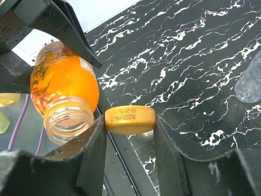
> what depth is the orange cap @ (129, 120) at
Approx. 12.1 cm
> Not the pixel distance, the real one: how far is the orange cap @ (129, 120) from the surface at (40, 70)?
Approx. 10.7 cm
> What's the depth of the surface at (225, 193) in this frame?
Approx. 4.3 cm
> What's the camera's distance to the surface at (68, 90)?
Approx. 15.1 cm
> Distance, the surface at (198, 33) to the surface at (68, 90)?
Approx. 49.4 cm
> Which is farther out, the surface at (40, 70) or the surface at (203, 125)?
The surface at (203, 125)
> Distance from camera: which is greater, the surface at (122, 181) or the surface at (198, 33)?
The surface at (198, 33)
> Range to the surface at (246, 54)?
Approx. 46.1 cm
